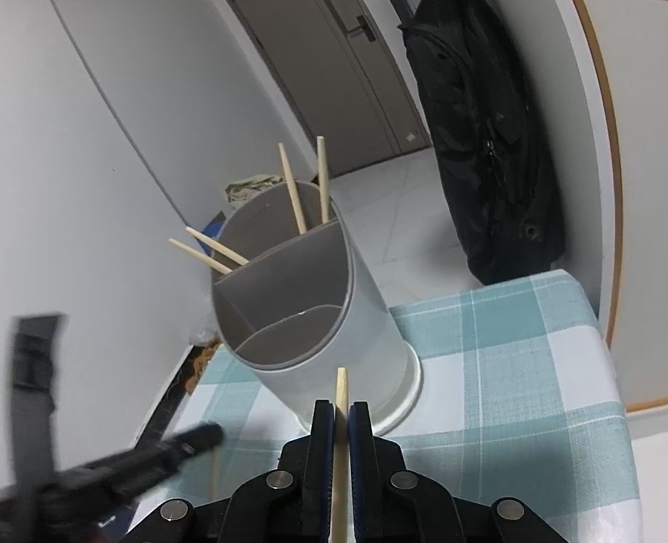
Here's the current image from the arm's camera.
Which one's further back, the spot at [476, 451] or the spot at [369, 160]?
spot at [369, 160]
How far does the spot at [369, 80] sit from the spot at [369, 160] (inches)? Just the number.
25.0
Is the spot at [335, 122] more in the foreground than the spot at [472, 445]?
Nope
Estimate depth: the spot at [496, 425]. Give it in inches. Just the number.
7.8
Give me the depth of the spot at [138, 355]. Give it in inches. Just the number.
41.8
